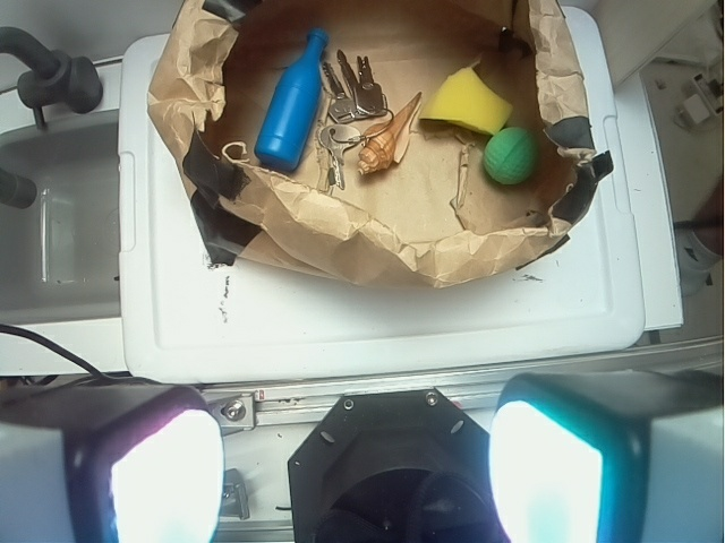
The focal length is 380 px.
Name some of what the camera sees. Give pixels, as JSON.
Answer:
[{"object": "green sponge", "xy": [510, 156]}, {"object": "black base plate", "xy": [395, 453]}]

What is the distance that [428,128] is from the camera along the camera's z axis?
292 mm
